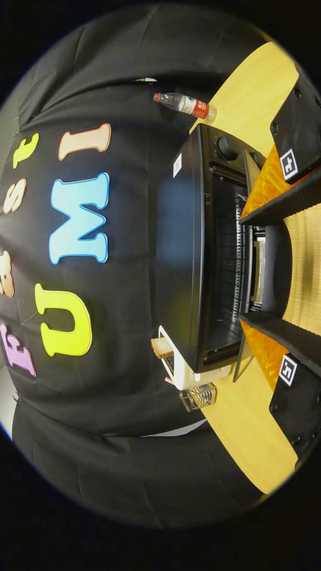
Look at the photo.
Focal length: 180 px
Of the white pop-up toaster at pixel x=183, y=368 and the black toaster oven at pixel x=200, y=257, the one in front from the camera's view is the black toaster oven.
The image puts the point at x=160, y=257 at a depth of 36.7 centimeters.
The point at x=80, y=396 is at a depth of 71.3 centimeters.
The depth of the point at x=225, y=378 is 41.4 centimeters.
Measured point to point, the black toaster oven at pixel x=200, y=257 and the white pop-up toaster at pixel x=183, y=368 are 26.5 centimeters apart.
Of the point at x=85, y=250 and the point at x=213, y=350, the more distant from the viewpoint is the point at x=85, y=250.
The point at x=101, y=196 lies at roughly 61.4 centimeters from the camera.
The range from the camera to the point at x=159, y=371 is 75.9 centimeters.
